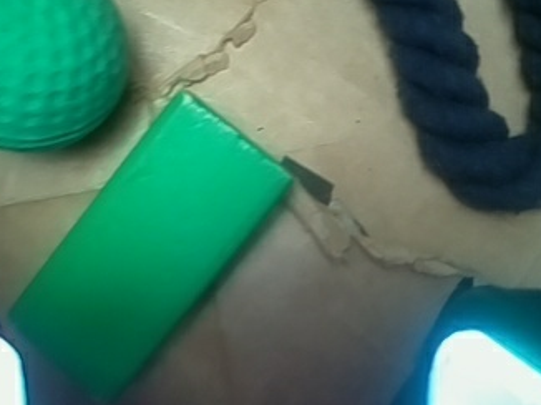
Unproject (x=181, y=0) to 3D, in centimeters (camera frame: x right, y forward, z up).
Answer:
(-2.1, 12.8, 4.9)

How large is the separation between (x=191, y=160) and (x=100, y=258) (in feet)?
0.090

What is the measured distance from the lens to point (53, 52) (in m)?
0.092

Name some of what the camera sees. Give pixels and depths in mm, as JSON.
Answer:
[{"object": "green ball", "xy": [20, 47], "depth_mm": 89}, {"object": "green block", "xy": [150, 241], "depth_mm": 111}]

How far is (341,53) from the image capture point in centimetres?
13.2

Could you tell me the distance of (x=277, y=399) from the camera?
131 mm

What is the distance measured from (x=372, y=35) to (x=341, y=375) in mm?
81

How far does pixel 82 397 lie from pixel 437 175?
0.098 metres

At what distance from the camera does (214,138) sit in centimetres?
10.9

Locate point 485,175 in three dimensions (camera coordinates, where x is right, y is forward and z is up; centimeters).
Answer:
(4.8, 12.5, 0.6)

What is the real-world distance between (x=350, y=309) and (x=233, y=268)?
0.029 m

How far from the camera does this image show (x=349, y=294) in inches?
5.15

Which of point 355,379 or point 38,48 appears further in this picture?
point 355,379

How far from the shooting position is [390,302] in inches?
5.19

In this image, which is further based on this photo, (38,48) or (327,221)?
(327,221)

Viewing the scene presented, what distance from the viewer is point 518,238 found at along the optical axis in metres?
0.136

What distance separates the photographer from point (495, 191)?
128 mm
